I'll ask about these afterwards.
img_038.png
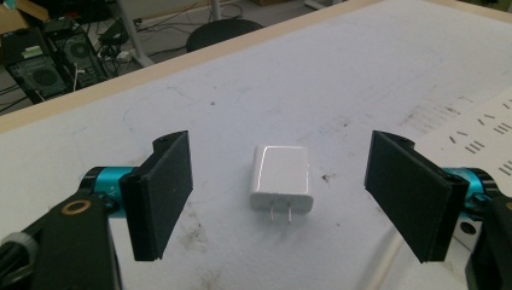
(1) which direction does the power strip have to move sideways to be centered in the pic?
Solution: Left
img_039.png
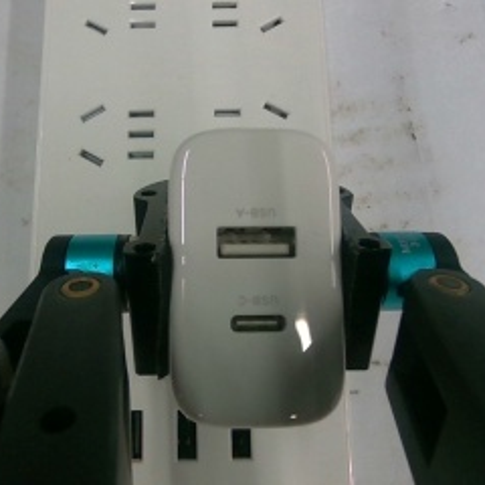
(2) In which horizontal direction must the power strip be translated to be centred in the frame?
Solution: Right
